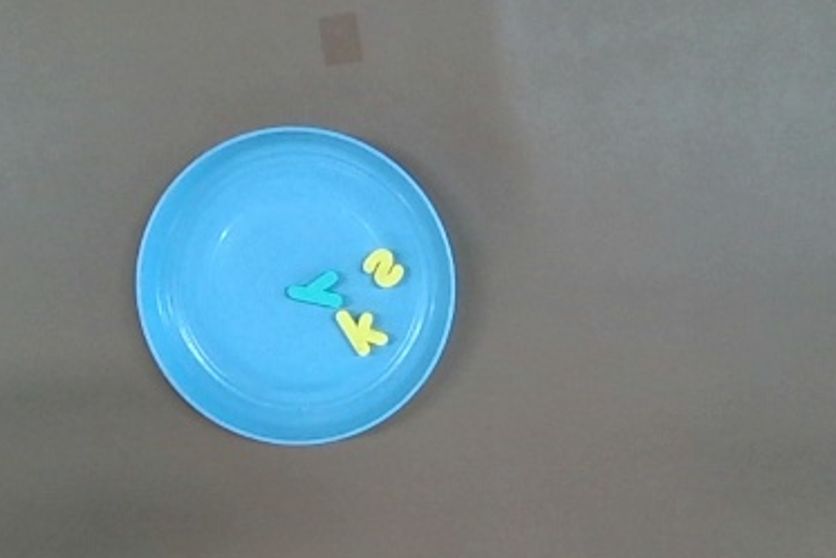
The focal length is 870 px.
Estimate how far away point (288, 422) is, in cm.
56.2
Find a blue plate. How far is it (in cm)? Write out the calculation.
Pixel: (285, 207)
Edge pixels: (137, 285), (453, 285)
Size in pixels = 453 - 137 = 316 px
Actual size ~ 19.7 cm
Distance from the camera = focal length * actual size / size in pixels = 870 * 19.7 / 316 = 54.2 cm
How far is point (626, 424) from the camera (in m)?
0.577
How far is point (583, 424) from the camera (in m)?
0.576
